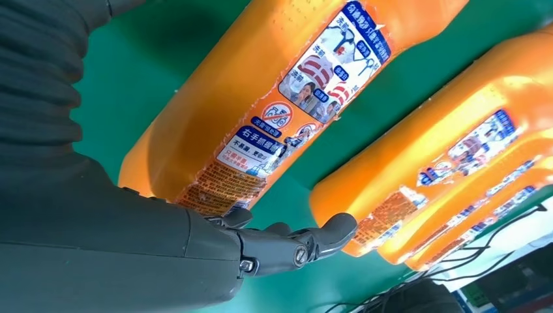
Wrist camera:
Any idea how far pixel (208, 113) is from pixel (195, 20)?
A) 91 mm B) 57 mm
B)

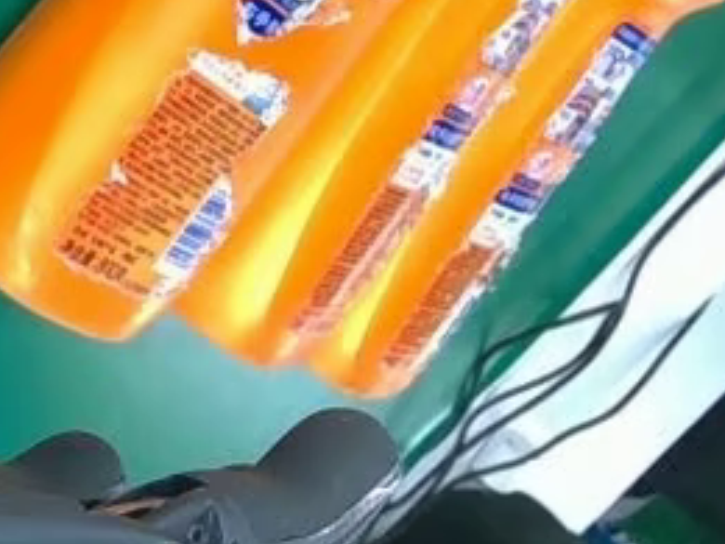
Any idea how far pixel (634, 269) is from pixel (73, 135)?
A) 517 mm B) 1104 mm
A)

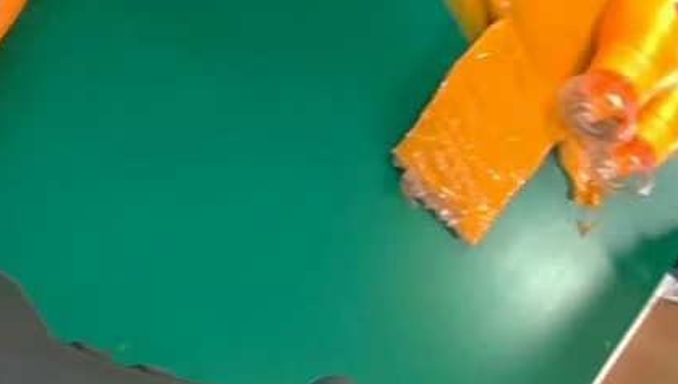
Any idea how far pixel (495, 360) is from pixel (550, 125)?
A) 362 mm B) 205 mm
B)

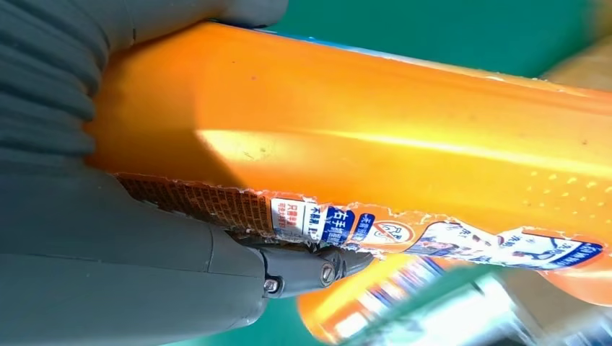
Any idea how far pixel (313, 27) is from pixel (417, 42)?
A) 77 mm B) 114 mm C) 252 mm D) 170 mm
A)

